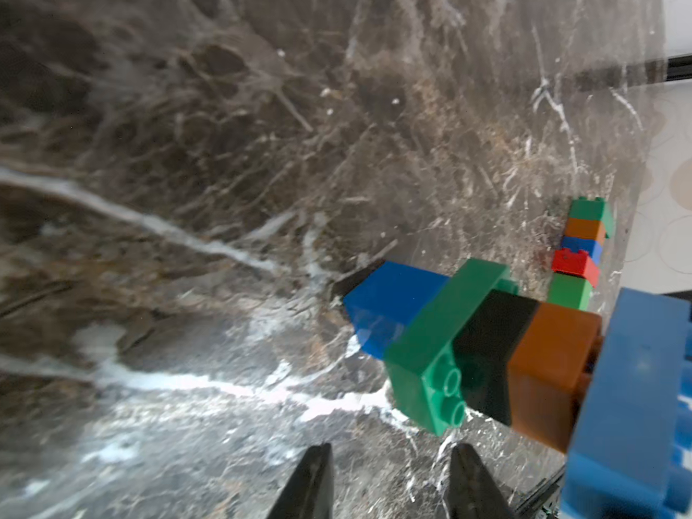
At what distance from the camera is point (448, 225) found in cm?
20.6

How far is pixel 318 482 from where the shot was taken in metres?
0.080

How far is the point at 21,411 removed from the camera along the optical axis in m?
0.098

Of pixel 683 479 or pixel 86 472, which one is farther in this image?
pixel 86 472

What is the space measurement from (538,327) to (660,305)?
0.038 m

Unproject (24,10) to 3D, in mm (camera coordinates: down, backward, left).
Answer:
(-51, -87, 69)

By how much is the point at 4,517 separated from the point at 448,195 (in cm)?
20.3

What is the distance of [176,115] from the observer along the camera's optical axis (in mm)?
108

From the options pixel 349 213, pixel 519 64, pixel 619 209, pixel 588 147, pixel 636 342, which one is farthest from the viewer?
pixel 619 209

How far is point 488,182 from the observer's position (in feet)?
0.751

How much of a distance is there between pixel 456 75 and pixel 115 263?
0.178 metres

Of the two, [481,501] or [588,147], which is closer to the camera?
[481,501]

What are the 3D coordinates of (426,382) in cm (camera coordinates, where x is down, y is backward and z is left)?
(3.8, -11.4, -2.7)

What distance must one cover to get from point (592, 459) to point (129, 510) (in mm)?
135

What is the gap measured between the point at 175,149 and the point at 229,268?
0.038 metres

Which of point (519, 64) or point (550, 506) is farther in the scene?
point (550, 506)

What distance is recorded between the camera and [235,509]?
0.143 m

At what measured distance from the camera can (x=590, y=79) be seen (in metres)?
0.331

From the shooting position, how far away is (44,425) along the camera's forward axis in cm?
10.1

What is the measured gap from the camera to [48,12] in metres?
0.089

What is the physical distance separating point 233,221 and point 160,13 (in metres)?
0.056

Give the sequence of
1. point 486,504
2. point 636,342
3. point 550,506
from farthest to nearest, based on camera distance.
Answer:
point 550,506 → point 636,342 → point 486,504

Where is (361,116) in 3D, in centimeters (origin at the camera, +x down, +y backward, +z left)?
(-5.7, -15.1, -0.8)
